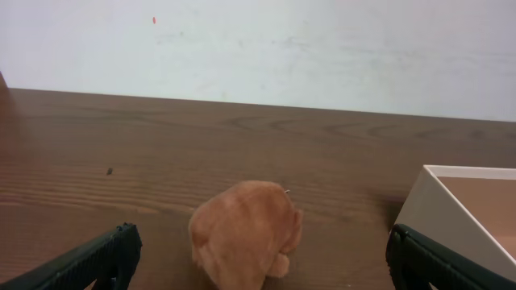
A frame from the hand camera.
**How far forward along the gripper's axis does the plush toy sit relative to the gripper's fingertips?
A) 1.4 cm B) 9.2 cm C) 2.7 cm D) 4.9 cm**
B)

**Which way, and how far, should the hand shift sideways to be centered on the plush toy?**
1.1 cm to the left

